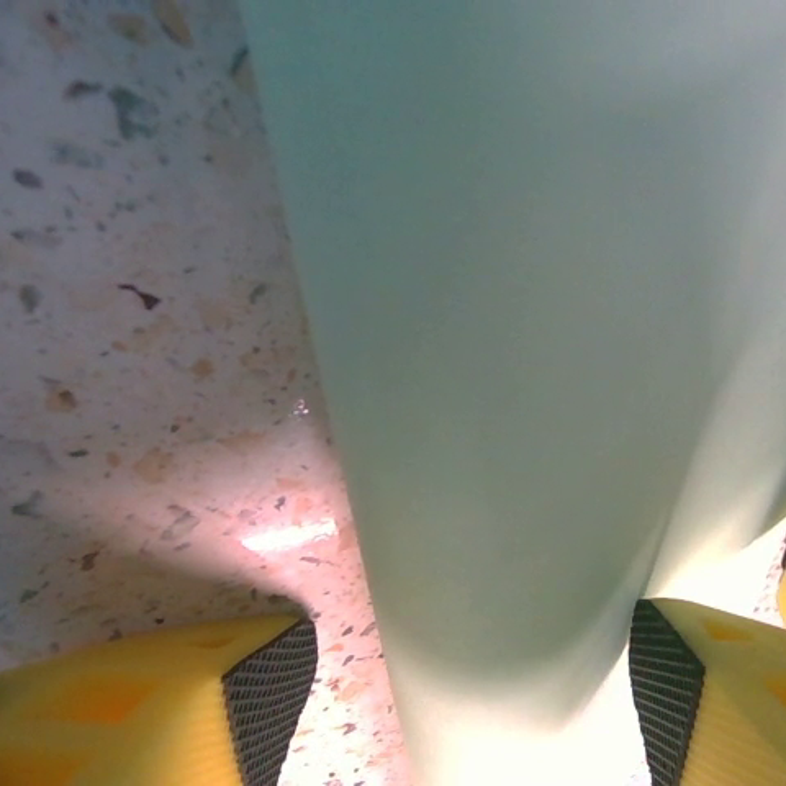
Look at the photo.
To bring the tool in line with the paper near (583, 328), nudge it right.
